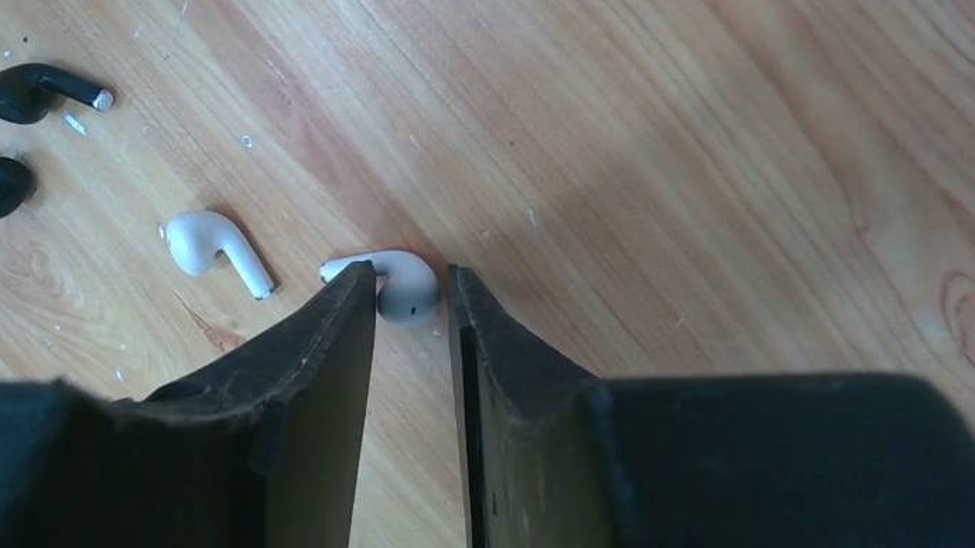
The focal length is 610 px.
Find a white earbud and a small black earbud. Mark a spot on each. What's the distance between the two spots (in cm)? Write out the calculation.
White earbud: at (199, 230), depth ≈ 15.6 cm
Small black earbud: at (0, 181), depth ≈ 17.0 cm
Offset across the image ≈ 6.4 cm
Depth offset = 17.0 - 15.6 = 1.4 cm
Straight-line distance = √(offset across the image² + depth offset²) = √(6.4² + 1.4²) = 6.6 cm
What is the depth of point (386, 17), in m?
0.14
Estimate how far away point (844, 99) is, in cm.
12.0
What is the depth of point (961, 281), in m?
0.12
